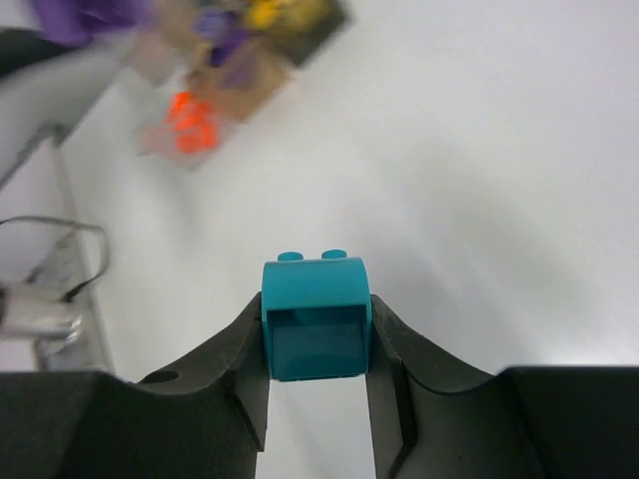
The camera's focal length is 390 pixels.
Measured across, the hollow teal block comes to 3.2 centimeters.
The hollow teal block is at a depth of 11.5 centimeters.
